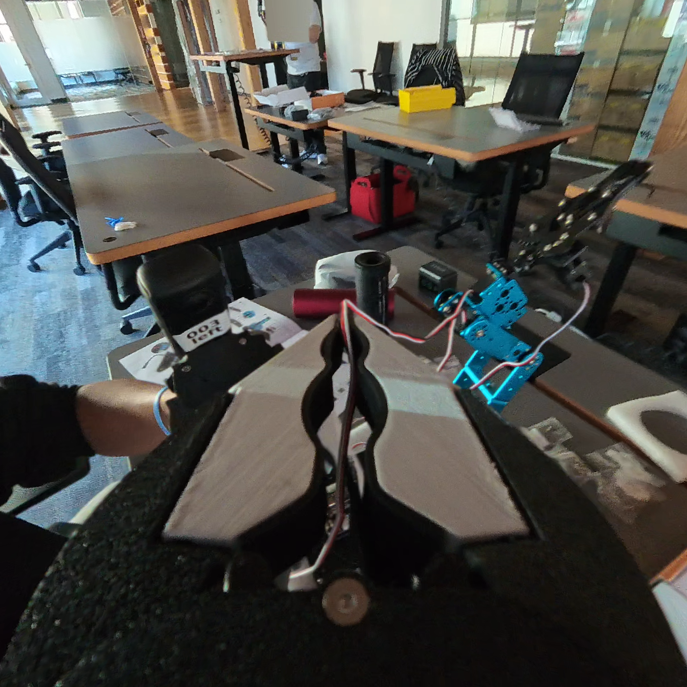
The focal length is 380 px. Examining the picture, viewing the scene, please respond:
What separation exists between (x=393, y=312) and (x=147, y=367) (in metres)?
0.471

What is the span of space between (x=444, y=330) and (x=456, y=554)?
70.2 centimetres

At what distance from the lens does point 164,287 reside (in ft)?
0.687

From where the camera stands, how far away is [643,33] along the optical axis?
10.528ft

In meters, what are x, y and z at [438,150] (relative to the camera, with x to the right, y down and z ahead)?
(0.407, -0.812, 1.646)

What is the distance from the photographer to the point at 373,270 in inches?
22.97

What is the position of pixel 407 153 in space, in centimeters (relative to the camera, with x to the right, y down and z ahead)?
(32.2, -94.0, 193.7)

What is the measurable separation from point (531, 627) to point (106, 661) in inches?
2.06

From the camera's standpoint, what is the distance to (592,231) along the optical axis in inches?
102.45

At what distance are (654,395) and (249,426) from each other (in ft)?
2.270

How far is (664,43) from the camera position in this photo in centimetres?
311.8

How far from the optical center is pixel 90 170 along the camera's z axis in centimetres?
171.5

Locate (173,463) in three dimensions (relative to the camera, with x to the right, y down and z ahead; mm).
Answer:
(-34, 24, 76)

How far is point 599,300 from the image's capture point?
5.269 feet

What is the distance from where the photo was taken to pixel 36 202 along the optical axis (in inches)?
94.78

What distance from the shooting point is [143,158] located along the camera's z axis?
1.831 meters
